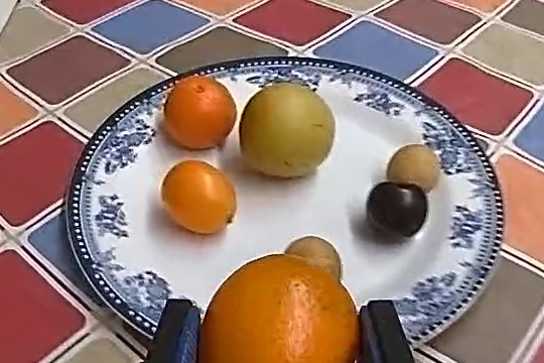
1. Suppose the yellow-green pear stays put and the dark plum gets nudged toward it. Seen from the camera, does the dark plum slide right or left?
left
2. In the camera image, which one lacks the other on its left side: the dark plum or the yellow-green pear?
the yellow-green pear
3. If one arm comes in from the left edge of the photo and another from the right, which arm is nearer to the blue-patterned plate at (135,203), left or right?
left
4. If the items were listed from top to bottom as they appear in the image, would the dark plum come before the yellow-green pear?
no
